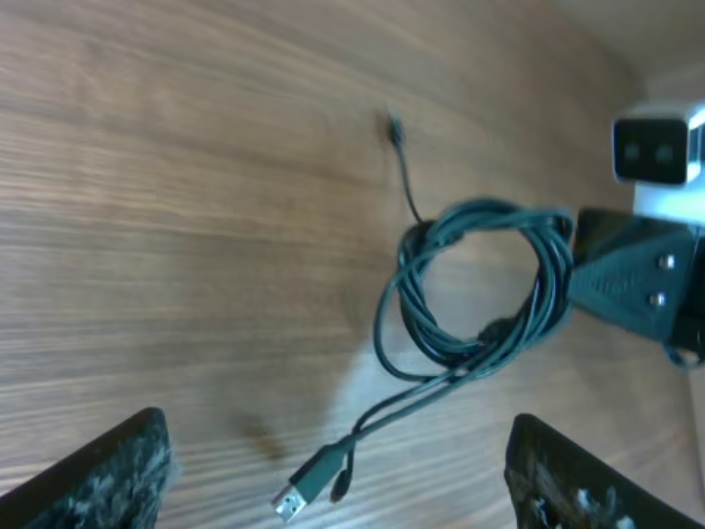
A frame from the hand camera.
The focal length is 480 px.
In the depth comparison of the point at (263,382) and the point at (649,69), the closer one is the point at (263,382).
Going straight from the point at (375,109) to the point at (263,382) covers two hundred forty-two millimetres.
Between the point at (99,238) and the point at (375,109), the one lying at greater depth is the point at (375,109).
